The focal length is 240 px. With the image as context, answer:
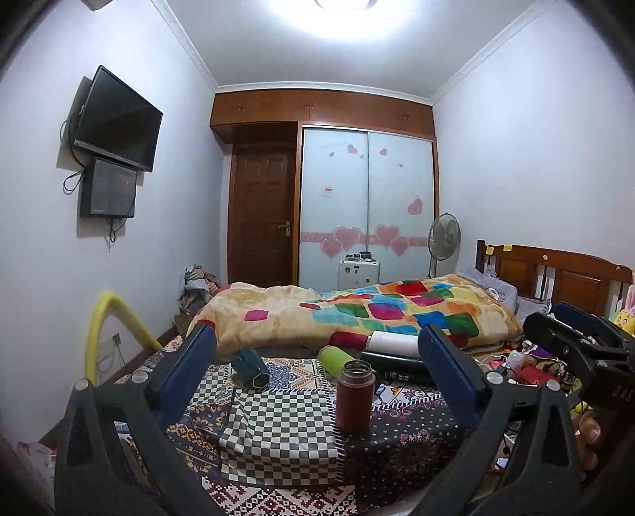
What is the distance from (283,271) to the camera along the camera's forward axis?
3025mm

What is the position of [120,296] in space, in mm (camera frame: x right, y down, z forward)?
(-1151, 235, 1058)

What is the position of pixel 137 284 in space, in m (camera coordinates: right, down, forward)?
(-1.159, 0.183, 1.247)

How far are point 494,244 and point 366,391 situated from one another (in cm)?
176.5

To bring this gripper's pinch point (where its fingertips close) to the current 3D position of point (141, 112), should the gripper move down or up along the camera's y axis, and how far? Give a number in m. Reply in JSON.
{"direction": "up", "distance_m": 0.886}

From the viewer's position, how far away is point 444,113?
204.0 centimetres

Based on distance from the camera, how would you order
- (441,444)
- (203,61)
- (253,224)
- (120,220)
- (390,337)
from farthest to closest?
1. (253,224)
2. (203,61)
3. (120,220)
4. (390,337)
5. (441,444)

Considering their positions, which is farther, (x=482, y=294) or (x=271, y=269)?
(x=271, y=269)

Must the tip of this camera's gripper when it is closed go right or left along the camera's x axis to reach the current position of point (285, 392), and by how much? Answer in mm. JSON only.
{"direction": "left", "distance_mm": 68}

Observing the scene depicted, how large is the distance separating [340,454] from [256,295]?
2.839ft

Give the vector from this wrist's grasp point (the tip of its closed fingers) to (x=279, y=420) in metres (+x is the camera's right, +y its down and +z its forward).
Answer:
(-0.068, 0.256, 0.226)

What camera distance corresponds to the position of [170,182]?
1.62 meters

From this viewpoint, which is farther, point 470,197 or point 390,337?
point 470,197

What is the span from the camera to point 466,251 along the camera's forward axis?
1.90 meters

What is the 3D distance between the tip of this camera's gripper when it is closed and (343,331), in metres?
0.74

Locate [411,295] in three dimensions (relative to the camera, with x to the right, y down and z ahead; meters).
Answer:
(0.519, 0.222, 1.275)

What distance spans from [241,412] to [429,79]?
2.85 metres

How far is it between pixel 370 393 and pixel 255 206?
288.2 centimetres

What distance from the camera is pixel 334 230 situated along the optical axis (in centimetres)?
242.3

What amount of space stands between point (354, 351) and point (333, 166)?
1993 millimetres

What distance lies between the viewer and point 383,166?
2.36 meters

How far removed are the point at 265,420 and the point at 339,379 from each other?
16.4 cm

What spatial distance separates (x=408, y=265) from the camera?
2451 mm

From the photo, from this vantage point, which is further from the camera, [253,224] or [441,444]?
[253,224]

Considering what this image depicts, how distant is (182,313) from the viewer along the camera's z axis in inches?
72.58

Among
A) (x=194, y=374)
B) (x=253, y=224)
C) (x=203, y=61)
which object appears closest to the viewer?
(x=194, y=374)

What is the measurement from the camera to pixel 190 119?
1.76 metres
